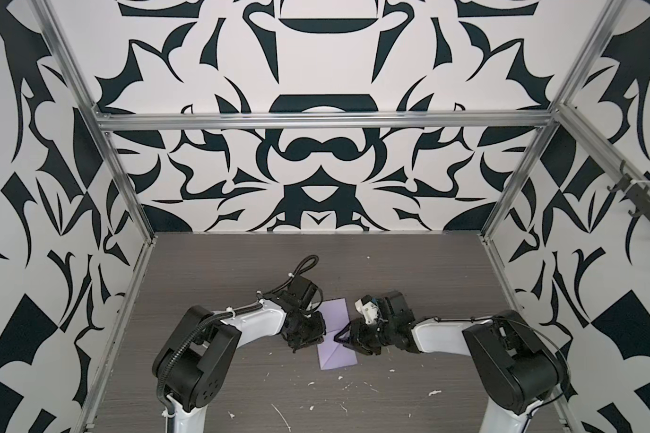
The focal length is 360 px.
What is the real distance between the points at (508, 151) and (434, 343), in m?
0.70
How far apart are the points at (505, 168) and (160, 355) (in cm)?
109.7
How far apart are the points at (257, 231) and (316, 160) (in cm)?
34.5
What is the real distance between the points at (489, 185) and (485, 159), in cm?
11.1
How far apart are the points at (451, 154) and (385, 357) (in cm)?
62.9
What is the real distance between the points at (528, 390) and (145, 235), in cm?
118.7
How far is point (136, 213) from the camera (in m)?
1.18
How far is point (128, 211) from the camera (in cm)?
117.1
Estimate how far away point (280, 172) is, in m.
1.11
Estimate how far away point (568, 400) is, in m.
0.92
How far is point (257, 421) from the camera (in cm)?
84.9
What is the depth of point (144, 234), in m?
1.25
